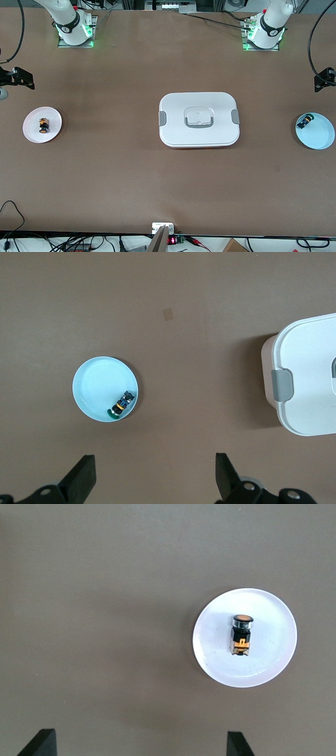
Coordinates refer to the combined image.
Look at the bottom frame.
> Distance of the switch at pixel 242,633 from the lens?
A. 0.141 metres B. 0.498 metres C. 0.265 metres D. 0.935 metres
B.
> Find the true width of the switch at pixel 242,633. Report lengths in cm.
3.1 centimetres
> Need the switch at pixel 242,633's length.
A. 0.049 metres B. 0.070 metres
B.
